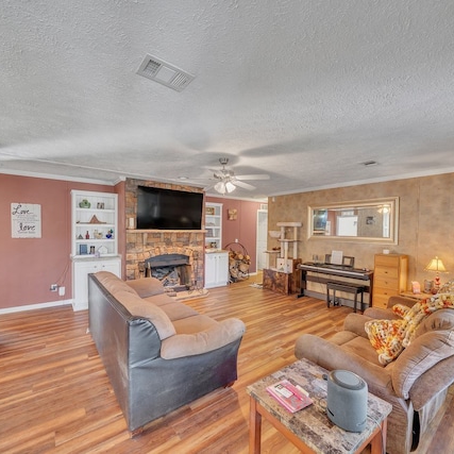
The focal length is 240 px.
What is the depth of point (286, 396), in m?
1.37
